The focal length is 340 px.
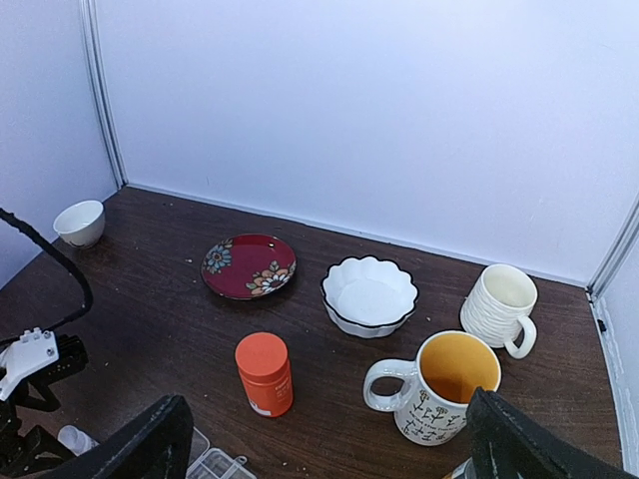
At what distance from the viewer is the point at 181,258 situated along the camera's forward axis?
1.873 feet

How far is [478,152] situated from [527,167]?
0.299 ft

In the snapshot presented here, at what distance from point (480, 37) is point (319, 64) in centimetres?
26.4

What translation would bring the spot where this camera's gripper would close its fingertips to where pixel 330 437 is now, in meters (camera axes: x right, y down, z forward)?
(0.006, 0.174, 0.247)

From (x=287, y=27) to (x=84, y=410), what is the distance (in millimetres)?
650

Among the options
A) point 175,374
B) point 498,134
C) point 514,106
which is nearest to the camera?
point 175,374

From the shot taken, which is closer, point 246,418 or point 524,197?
point 246,418

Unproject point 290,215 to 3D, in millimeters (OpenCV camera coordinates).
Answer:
(-70, -44, 693)

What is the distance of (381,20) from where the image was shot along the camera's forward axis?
44.1 centimetres

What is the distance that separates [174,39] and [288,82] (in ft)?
0.88

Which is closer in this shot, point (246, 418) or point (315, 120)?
point (246, 418)

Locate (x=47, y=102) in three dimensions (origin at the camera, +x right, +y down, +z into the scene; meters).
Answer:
(-0.617, -0.299, 0.536)

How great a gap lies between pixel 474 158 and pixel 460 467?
455mm

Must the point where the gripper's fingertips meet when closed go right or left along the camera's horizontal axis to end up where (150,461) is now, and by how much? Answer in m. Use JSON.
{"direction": "left", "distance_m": 0.049}

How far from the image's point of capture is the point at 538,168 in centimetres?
48.3

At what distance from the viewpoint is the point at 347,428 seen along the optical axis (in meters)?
0.35

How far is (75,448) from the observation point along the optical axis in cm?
24.0

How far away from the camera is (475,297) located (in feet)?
1.44

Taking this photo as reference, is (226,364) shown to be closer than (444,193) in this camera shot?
Yes

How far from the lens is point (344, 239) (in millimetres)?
632

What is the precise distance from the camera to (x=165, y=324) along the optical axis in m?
0.45

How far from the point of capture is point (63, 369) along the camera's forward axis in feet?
0.69

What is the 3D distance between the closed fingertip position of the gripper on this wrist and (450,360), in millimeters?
289

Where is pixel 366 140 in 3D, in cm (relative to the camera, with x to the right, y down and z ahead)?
(7.3, -16.5, 56.2)

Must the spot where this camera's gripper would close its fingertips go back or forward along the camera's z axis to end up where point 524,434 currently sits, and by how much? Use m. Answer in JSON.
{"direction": "back", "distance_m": 0.029}

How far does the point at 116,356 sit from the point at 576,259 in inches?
32.30

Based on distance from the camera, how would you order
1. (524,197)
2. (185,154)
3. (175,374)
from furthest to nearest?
(185,154), (524,197), (175,374)
